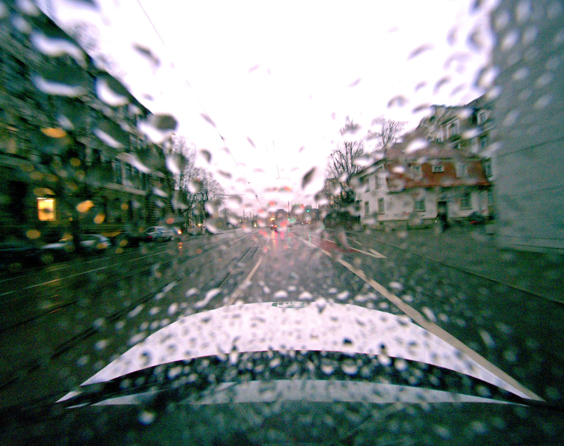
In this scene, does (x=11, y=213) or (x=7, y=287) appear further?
(x=11, y=213)

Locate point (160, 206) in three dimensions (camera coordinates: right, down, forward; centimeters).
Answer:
(-2055, -241, 3450)

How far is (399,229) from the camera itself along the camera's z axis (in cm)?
2348

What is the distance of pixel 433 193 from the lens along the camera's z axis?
935 inches

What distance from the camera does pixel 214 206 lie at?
43.8m

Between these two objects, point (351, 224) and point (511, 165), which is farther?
point (351, 224)

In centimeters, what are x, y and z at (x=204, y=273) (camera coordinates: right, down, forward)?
(-265, 165, 689)

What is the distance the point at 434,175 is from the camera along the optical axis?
24.0m

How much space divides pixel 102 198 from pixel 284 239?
38.2m

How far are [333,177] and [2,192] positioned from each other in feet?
139

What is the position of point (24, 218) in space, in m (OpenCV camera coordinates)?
(-19.90, -0.21, 16.09)

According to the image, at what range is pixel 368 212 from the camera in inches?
1170

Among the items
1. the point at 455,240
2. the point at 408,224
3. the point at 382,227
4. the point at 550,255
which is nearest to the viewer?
the point at 550,255

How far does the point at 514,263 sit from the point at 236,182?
2934cm

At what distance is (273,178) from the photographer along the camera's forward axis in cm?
3178

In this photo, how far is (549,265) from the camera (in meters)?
6.09

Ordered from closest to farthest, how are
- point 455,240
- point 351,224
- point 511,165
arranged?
point 511,165 → point 455,240 → point 351,224

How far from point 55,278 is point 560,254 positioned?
55.3ft

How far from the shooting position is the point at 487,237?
12.0 meters

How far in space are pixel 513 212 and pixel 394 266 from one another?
18.8 feet

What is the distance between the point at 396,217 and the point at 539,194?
1628 centimetres

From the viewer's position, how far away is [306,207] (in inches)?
1633

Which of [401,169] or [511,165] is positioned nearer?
[511,165]
